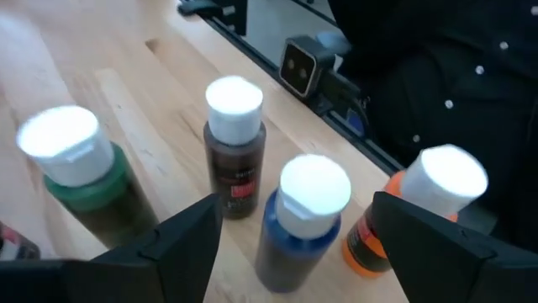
Would the dark bottle located at column 234, row 127 turn out too wide for fingers spreading to 0.01 m?
a) No
b) Yes
b) Yes
To get the blue paint bottle located at column 308, row 200 to the dark bottle located at column 234, row 127, which way does it have to go in the frame: down or up?
a) down
b) up
b) up
Hey, how would you shift the dark bottle located at column 234, row 127 so it ends up where the white cap located at column 62, row 139 is? Use the camera's left/right, up/down and forward/back.
a) left: 0.06 m / down: 0.01 m / back: 0.02 m
b) right: 0.06 m / down: 0.01 m / back: 0.02 m
a) left: 0.06 m / down: 0.01 m / back: 0.02 m
Which way, left or right, should the white cap located at column 62, row 139 be dragged across the image to reach the blue paint bottle located at column 308, row 200?
a) left
b) right
b) right
